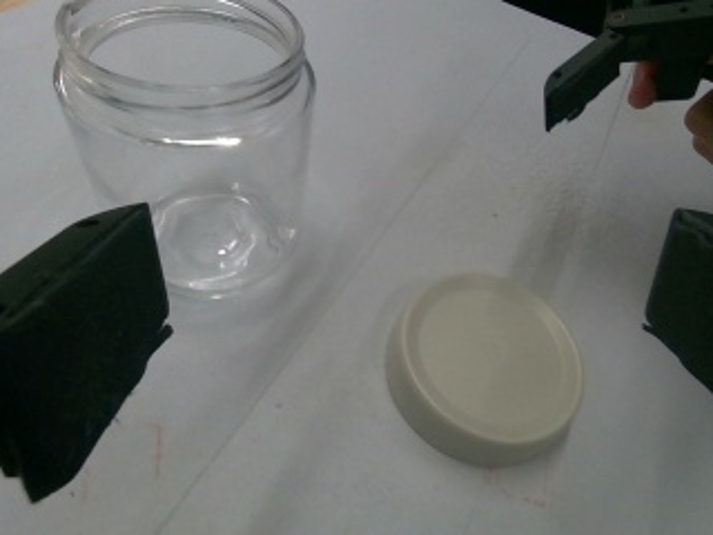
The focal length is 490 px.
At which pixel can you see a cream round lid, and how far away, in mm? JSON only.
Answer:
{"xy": [484, 366], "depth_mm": 195}

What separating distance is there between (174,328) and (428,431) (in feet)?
0.373

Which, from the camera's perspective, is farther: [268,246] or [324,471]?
[268,246]

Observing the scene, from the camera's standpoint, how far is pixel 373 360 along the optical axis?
0.211 m

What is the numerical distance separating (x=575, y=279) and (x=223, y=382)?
18.8cm

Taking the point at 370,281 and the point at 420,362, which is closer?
the point at 420,362

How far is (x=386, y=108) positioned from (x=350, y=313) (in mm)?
170

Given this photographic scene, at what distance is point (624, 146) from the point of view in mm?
349

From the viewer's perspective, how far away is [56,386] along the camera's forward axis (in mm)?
64

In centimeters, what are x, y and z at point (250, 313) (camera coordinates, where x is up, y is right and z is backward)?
(-2.0, -4.7, -21.8)

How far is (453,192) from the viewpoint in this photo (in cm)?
28.8

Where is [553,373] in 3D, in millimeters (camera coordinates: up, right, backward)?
(-44, 82, -197)

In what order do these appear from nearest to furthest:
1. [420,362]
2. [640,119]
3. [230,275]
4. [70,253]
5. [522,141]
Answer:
[70,253] < [420,362] < [230,275] < [522,141] < [640,119]

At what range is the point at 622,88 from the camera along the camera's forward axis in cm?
40.2

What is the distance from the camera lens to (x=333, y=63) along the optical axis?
13.99 inches

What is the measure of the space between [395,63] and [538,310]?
0.783 feet

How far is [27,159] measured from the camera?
25.5 cm

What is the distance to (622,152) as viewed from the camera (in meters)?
0.343

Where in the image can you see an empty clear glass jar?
(188, 157)
